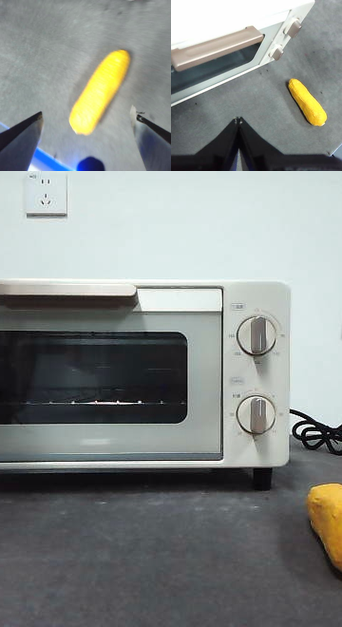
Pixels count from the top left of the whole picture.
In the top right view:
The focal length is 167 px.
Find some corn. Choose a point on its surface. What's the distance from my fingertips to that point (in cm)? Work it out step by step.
Where the fingertips would meet: pixel (239, 129), depth ≈ 12.3 cm
Corn: pixel (307, 101), depth ≈ 40.4 cm
Ahead = object depth - fingertip depth = 40.4 - 12.3 = 28.1 cm
Right of the fingertips ≈ 16.4 cm
Down from the fingertips ≈ 0.1 cm
Straight-line distance = sqrt(ahead^2 + right^2 + down^2) = sqrt(28.1^2 + 16.4^2 + 0.1^2) = 32.5 cm
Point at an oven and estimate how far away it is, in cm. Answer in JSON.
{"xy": [202, 55], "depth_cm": 20.8}
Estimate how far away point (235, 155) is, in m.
0.10
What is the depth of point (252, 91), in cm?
42.1
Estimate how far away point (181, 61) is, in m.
0.20
